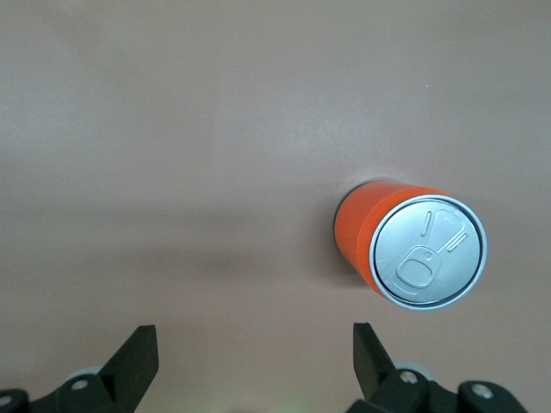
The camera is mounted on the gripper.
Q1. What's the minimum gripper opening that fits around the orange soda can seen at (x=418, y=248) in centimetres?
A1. 16.4 cm.

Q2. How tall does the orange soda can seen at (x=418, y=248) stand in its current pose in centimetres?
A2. 20.4 cm.

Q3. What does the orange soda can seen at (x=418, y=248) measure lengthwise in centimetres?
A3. 24.8 cm.

